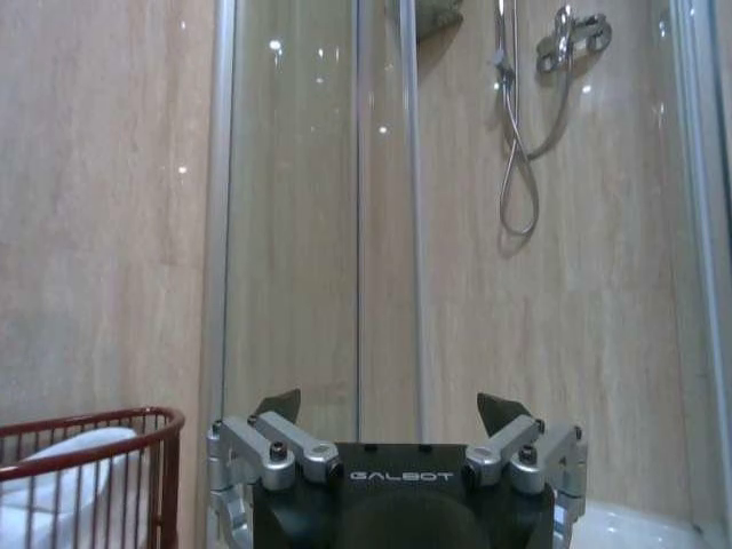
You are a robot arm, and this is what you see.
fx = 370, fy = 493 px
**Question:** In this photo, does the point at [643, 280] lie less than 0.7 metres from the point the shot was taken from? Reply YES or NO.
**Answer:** NO

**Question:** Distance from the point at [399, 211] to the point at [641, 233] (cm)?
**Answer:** It comes to 86 centimetres.

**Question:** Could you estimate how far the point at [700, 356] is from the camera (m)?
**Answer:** Looks like 0.94 metres.

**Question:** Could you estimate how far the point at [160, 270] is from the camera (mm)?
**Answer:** 707 millimetres.

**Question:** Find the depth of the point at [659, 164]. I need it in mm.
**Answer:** 1042 millimetres, roughly.

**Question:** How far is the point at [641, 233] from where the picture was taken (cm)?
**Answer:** Its depth is about 105 centimetres.

